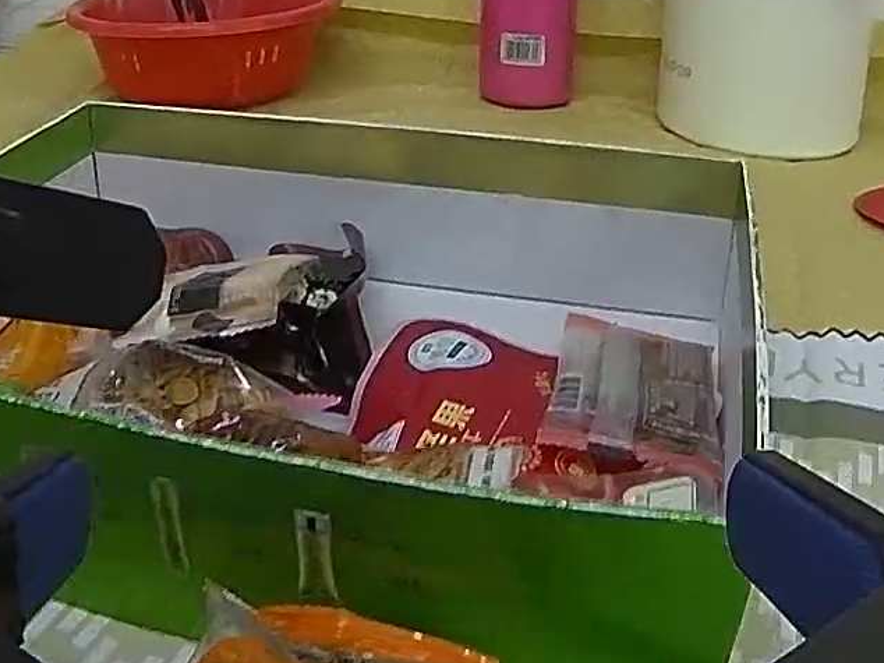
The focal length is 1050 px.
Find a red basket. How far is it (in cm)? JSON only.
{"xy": [251, 57], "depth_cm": 63.8}
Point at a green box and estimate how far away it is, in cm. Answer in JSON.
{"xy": [607, 612], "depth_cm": 20.4}
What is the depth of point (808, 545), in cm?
10.6
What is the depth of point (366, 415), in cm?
31.2
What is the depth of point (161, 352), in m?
0.29
